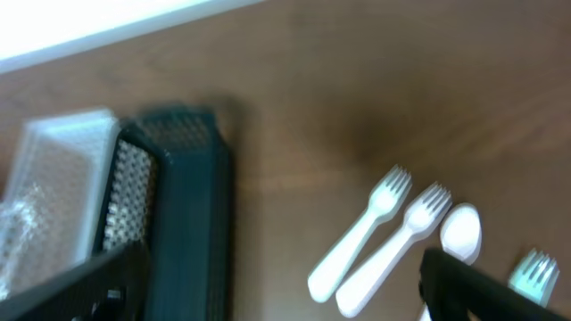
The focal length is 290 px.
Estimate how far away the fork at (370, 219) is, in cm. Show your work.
True span ~ 17.1 cm
Edge pixels: (312, 297), (406, 172)
Span in pixels = sqrt((406 - 312)**2 + (297 - 172)**2) = 156 px
Depth = focal length * true span / span in pixels = 290 * 17.1 / 156 = 31.8 cm
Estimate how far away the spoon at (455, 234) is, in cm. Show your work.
True span ~ 3.8 cm
Edge pixels: (441, 234), (481, 234)
Span in pixels = 481 - 441 = 40 px
Depth = focal length * true span / span in pixels = 290 * 3.8 / 40 = 27.6 cm
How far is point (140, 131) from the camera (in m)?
0.336
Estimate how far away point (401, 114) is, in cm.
34.6
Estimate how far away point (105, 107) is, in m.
0.456
